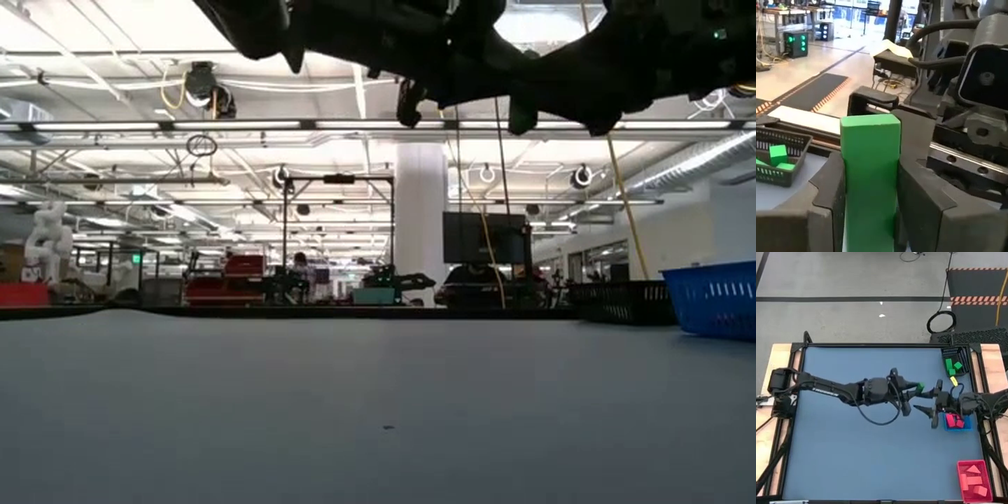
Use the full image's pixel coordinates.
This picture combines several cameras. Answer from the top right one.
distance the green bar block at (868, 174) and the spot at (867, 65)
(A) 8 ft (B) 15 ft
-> (B)
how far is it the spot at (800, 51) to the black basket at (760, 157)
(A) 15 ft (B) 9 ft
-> (A)
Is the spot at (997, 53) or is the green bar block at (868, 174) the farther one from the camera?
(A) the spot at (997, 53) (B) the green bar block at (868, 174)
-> (A)
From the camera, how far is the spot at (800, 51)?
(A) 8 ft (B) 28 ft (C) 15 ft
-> (C)
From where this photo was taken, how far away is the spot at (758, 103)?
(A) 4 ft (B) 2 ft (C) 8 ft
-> (C)
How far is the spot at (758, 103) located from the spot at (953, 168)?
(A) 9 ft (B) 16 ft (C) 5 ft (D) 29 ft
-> (A)
